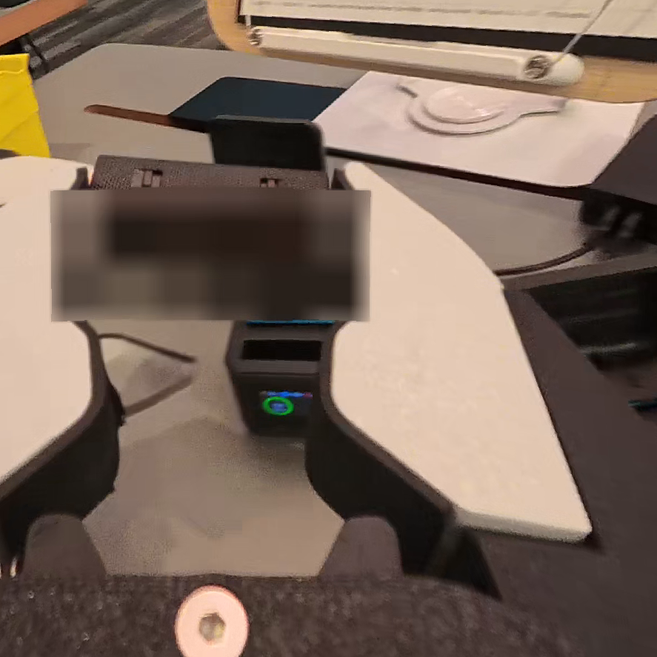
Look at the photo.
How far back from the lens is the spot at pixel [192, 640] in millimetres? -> About 55 mm
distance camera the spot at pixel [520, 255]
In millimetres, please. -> About 373 mm
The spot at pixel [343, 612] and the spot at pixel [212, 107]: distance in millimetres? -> About 572 mm
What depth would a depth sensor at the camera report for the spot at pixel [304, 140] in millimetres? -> About 337 mm
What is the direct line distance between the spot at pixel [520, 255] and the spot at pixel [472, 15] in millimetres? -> About 139 mm
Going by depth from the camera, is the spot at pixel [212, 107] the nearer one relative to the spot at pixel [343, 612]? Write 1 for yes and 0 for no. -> 0
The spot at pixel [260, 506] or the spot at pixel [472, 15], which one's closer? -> The spot at pixel [260, 506]
